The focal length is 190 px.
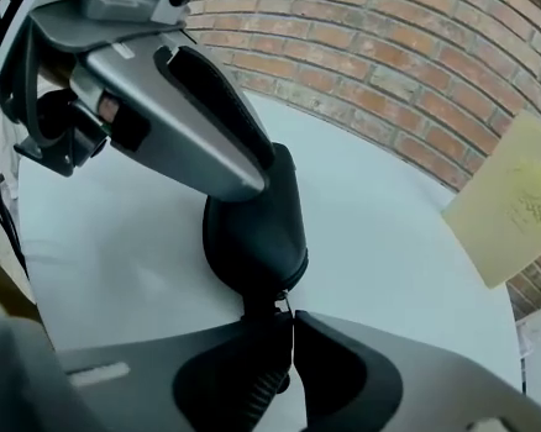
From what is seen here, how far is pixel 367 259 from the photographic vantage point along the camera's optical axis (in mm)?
167

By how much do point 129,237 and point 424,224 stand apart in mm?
365

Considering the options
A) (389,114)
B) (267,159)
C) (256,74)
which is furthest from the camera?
(256,74)

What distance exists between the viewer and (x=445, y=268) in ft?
0.56

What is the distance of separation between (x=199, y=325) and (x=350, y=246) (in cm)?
15.1

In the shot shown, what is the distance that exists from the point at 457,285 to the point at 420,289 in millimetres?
74

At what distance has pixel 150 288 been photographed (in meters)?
0.12

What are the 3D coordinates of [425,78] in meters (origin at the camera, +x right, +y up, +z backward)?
(0.330, 0.314, -0.275)

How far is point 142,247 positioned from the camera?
5.60 inches

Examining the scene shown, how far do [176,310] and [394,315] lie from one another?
0.17m

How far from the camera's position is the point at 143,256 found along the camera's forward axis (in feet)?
0.45

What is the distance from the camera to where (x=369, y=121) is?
1.327 feet

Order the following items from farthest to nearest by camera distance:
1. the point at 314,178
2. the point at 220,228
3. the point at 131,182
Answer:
1. the point at 314,178
2. the point at 131,182
3. the point at 220,228

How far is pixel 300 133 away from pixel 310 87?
199 mm

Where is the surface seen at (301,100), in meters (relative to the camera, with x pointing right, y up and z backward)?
(0.081, 0.327, -0.477)

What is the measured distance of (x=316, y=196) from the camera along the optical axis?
0.23 metres

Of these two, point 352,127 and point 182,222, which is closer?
point 182,222

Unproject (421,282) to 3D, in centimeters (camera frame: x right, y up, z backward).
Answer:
(16.0, -7.1, -15.4)

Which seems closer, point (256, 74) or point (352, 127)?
point (352, 127)

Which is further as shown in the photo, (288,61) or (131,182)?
(288,61)

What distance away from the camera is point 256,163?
9.7 cm

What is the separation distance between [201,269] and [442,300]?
9.44 inches

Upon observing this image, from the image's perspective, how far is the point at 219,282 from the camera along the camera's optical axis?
0.13 metres
